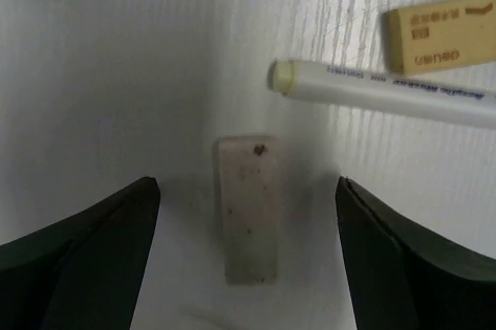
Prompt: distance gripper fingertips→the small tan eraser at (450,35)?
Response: Approximately 8.5 cm

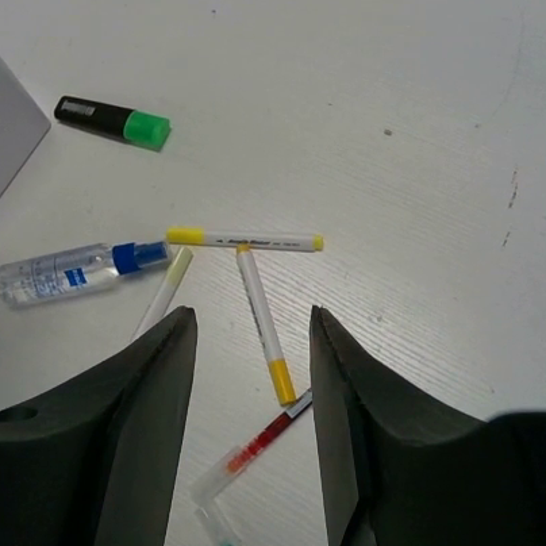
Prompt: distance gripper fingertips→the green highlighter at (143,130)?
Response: Approximately 33.5 cm

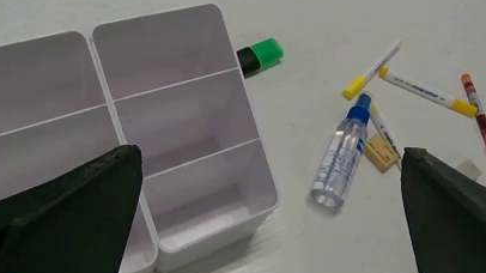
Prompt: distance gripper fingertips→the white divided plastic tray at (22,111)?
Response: Approximately 26.9 cm

